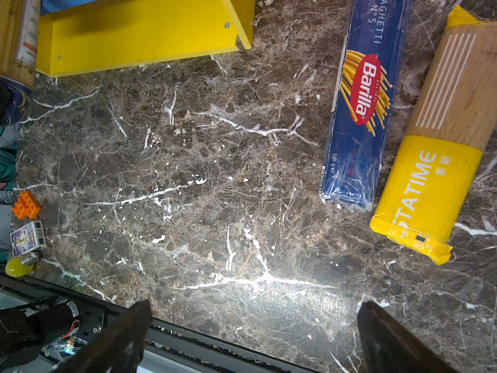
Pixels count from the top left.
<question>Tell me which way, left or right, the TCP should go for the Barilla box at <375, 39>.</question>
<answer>Right</answer>
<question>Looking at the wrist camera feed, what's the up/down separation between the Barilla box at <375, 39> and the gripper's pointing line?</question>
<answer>13.0 centimetres up</answer>
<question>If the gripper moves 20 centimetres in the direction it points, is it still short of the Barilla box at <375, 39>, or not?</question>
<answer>Yes</answer>
